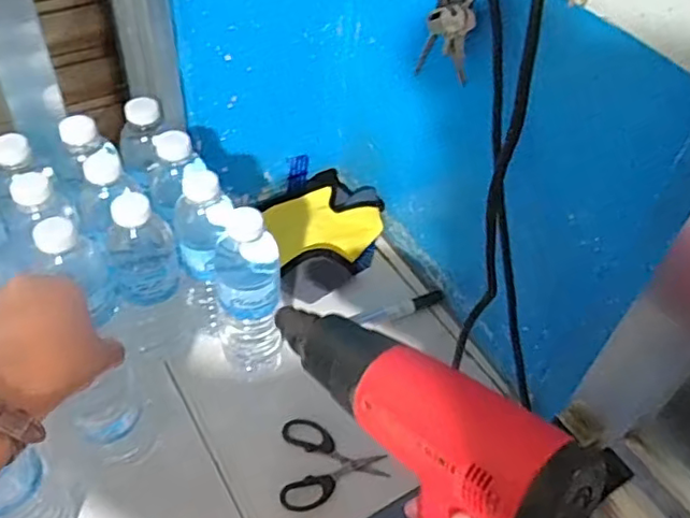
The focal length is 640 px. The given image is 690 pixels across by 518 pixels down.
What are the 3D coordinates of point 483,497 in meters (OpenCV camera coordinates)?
(0.078, 0.135, 0.360)

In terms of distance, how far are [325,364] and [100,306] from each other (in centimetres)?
24.2

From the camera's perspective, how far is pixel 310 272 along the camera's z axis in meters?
0.729

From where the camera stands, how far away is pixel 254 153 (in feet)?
2.534

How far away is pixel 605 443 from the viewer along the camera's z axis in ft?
1.610

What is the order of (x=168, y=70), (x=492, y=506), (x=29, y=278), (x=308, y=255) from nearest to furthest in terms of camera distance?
(x=492, y=506), (x=29, y=278), (x=168, y=70), (x=308, y=255)

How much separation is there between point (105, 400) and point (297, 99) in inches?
15.59

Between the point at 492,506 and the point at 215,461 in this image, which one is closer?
the point at 492,506

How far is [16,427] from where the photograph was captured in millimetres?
309

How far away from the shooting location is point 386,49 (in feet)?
2.191

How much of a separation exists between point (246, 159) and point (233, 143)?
3.8 cm

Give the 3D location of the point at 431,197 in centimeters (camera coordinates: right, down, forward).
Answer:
(9.7, -6.9, 70.9)

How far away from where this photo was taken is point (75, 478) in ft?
1.908

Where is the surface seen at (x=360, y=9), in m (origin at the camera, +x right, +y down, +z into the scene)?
(0.017, -0.266, 0.677)

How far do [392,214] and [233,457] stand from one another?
345 millimetres

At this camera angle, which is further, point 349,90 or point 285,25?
point 349,90

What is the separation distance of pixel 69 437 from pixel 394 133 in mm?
458

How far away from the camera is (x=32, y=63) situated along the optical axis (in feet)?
1.876

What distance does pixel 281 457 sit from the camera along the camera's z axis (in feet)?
2.035

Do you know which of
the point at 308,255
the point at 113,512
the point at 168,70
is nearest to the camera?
the point at 113,512

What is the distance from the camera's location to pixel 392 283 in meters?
0.773

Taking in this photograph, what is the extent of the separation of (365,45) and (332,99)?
0.096 m
